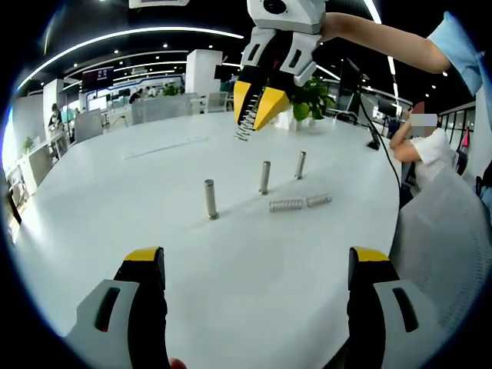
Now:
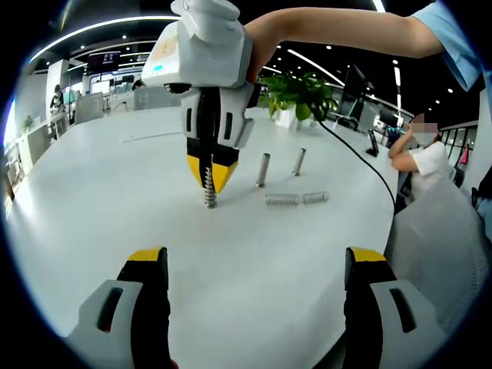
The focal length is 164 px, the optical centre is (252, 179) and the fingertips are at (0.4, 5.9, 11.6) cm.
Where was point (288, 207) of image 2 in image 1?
[292, 213]
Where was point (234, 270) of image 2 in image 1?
[239, 280]
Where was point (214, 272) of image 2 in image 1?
[220, 282]
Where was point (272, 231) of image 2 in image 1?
[277, 238]
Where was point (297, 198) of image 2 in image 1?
[300, 203]
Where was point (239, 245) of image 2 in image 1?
[244, 255]
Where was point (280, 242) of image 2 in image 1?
[285, 249]
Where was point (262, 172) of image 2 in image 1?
[264, 180]
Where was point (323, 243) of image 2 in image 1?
[327, 246]
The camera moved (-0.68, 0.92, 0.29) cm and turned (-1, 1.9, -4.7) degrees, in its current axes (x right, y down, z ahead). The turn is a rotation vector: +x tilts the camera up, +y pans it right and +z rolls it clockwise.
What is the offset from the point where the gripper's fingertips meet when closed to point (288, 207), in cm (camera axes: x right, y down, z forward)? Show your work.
Match in image 1: (292, 213)
Lens distortion: small
With the camera's turn undone = (292, 213) rotated by (1, -1.9, 4.7) degrees = (283, 213)
Disparity in y = 213 - 207 = 6 px, too small to triangulate
Estimated depth ~ 24.1 cm
Right of the camera = (x - centre x) * depth / focal length = (288 - 252) * 24.1 / 164 = 5.3 cm
Down from the camera = (y - centre y) * depth / focal length = (207 - 179) * 24.1 / 164 = 4.1 cm
Offset = (right, down, depth) - fingertips = (5.3, 4.1, 24.1) - (0.4, 5.9, 11.6) = (4.9, -1.8, 12.5) cm
Between the fingers? no
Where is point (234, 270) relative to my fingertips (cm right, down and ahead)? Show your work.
Match in image 1: (239, 280)
Lens distortion: too large to triangulate
Estimated depth ~ 14.2 cm
Right of the camera ~ -1.8 cm
Down from the camera ~ 9.0 cm
Offset = (right, down, depth) - fingertips = (-1.8, 9.0, 14.2) - (0.4, 5.9, 11.6) = (-2.2, 3.1, 2.6) cm
Between the fingers? no
